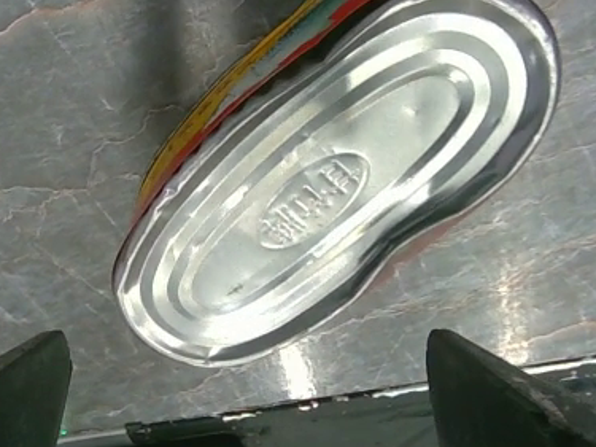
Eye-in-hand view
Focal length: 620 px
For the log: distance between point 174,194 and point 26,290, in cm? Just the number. 10.9
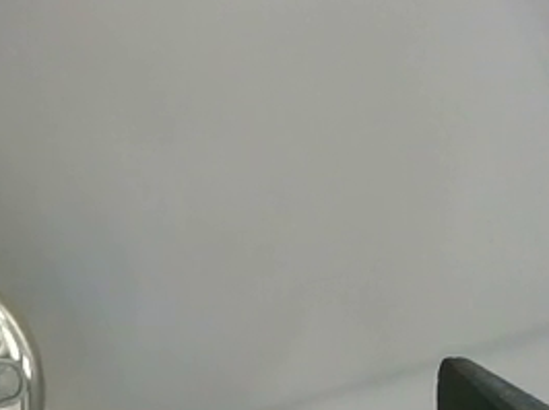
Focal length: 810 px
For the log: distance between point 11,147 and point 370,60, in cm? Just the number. 15.8
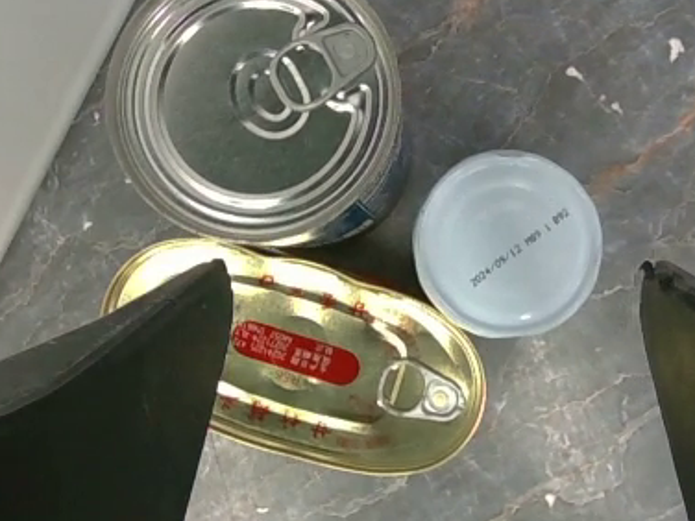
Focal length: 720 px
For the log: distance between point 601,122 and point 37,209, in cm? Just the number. 25.1
